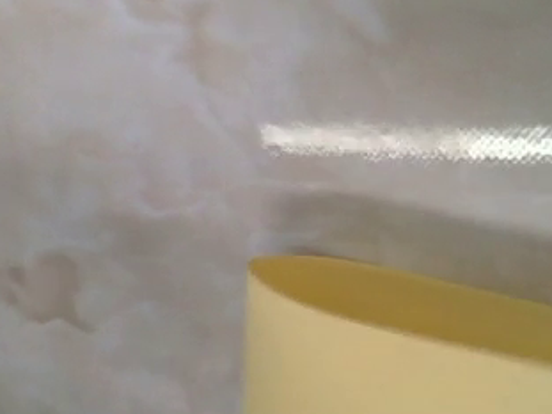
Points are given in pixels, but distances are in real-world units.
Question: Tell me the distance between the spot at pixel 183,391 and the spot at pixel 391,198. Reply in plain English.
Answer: It comes to 91 millimeters.

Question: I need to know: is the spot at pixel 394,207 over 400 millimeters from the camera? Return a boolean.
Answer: False

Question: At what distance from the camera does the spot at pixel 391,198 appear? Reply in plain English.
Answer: I'd estimate 169 millimeters.

